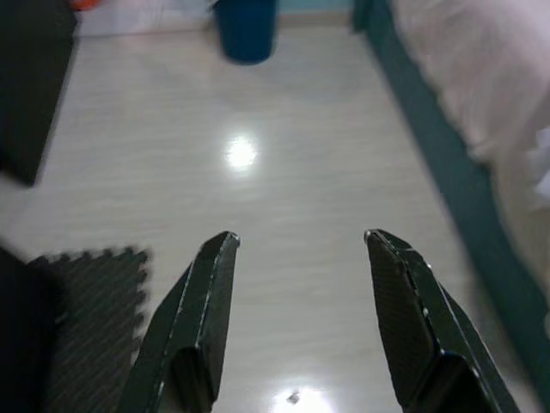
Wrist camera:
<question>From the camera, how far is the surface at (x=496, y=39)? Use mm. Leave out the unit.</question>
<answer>725</answer>
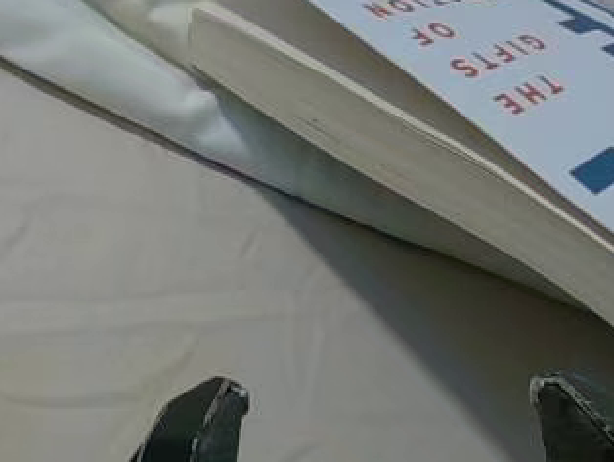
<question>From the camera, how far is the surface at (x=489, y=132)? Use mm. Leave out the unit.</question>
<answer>203</answer>
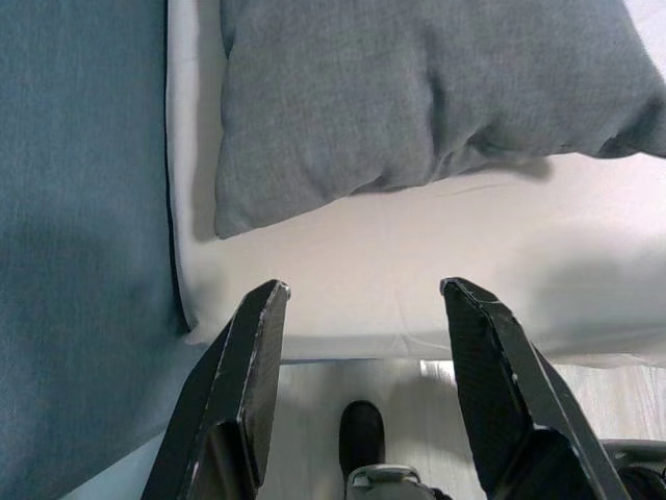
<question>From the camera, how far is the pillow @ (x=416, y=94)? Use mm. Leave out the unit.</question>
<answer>231</answer>
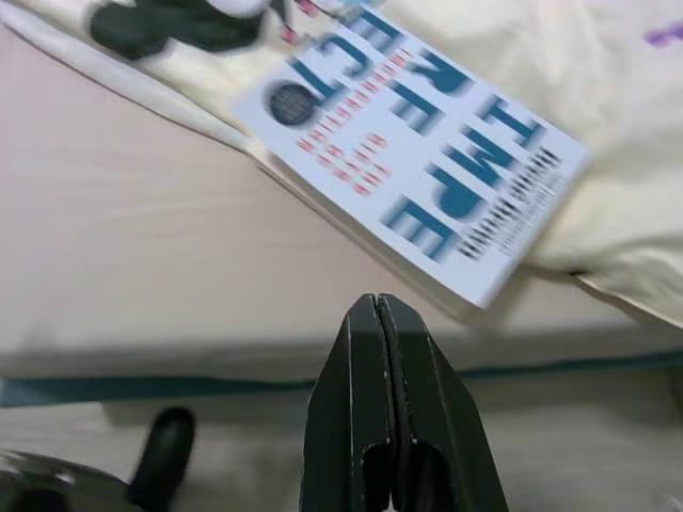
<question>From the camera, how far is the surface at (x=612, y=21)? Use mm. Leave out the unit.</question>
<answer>327</answer>
